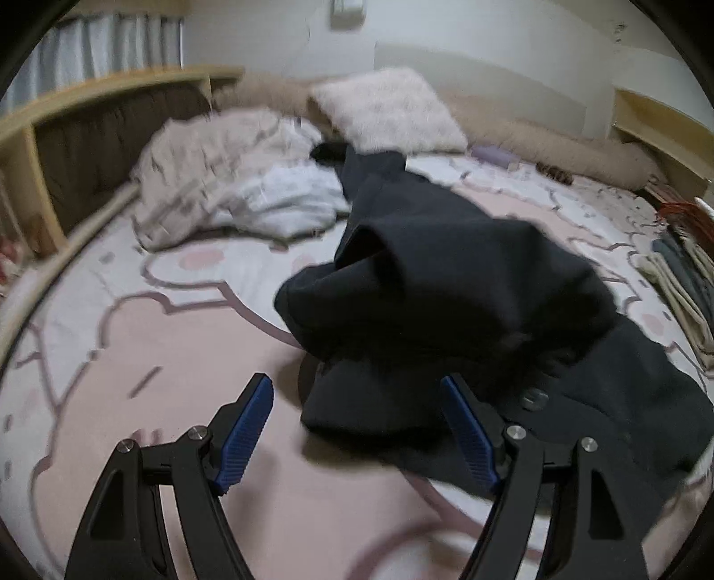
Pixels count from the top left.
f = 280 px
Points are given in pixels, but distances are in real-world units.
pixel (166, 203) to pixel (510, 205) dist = 59 centimeters
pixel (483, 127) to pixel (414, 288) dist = 91 centimeters
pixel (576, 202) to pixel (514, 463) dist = 76 centimeters
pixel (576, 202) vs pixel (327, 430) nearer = pixel (327, 430)
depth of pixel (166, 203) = 33 centimeters
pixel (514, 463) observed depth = 5 centimeters
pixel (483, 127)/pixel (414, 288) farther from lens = pixel (483, 127)
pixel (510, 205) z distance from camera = 43 centimeters
